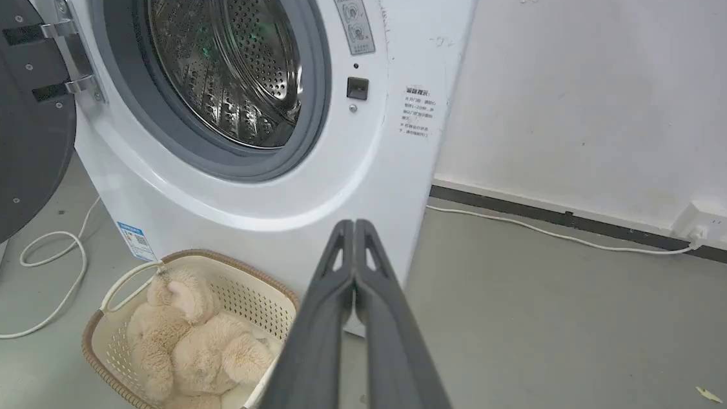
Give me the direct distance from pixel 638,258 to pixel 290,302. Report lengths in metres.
0.909
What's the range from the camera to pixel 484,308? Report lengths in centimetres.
69.7
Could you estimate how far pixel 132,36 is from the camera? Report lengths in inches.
16.9
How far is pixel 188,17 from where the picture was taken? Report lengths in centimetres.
50.6
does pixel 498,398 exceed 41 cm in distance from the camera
Yes.
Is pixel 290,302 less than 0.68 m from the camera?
Yes.
